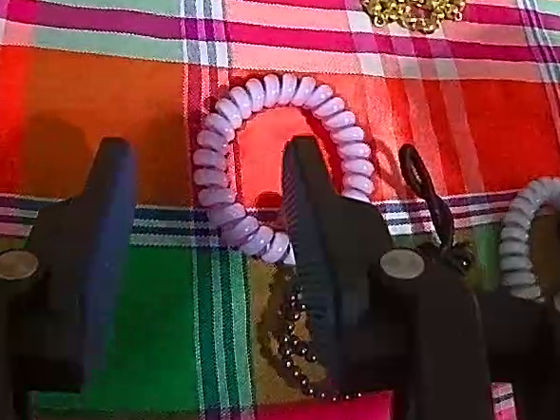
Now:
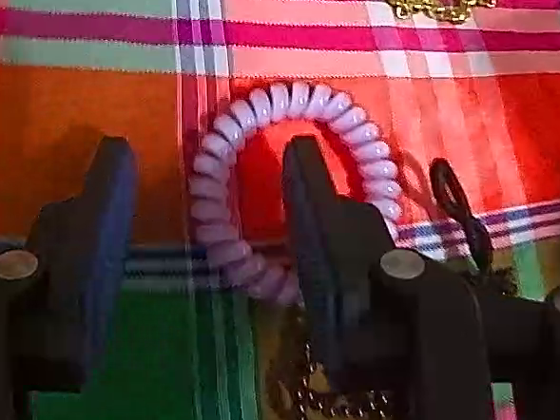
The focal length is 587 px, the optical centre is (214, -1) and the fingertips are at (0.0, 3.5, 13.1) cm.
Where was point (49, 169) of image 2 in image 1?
[73, 140]
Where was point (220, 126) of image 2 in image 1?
[220, 107]
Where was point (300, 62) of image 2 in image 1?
[290, 58]
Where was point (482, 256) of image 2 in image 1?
[444, 231]
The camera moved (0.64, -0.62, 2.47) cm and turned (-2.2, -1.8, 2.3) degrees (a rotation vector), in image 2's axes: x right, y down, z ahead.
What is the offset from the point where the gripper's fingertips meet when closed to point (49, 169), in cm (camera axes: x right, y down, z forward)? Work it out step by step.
In image 1: (73, 140)
Lens distortion: large, but it mostly cancels out here
Without the rotation = (73, 140) rotated by (2.2, 1.8, -2.3) degrees = (99, 121)
Parallax in x = 99 - 49 = 50 px
Pixels from centre = 99 - 214 = -115 px
Depth = (focal length · move right - pixels from centre · move ahead) / parallax = (587 · 0.64 - (-115) · 2.47) / 50 = (375.68 - (-284.05)) / 50 = 659.73 / 50 = 13.2 cm
Right of the camera ≈ -3.9 cm
Down from the camera ≈ 4.1 cm
From the fingertips = (right, down, depth) - fingertips = (-3.9, 4.1, 13.2) - (0.0, 3.5, 13.1) = (-3.9, 0.6, 0.1) cm
Would the fingertips close on that exact spot? maybe
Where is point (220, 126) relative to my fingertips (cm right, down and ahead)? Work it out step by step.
In image 1: (220, 107)
Lens distortion: small
Without the rotation = (220, 107) rotated by (2.2, 1.8, -2.3) degrees = (242, 83)
Parallax in y = 83 - 126 = -43 px
Pixels from centre = 83 - (-1) = 84 px
Depth = (focal length · move down - pixels from centre · move ahead) / parallax = (587 · (-0.62) - 84 · 2.47) / (-43) = (-363.94 - 207.48) / (-43) = -571.42 / (-43) = 13.3 cm
Right of the camera = (x - centre x) · depth / focal length = (220 - 214) · 13.3 / 587 = 0.1 cm
Down from the camera = (y - centre y) · depth / focal length = (126 - (-1)) · 13.3 / 587 = 2.9 cm
From the fingertips = (right, down, depth) - fingertips = (0.1, 2.9, 13.3) - (0.0, 3.5, 13.1) = (0.1, -0.6, 0.2) cm
Would the fingertips close on that exact spot? yes
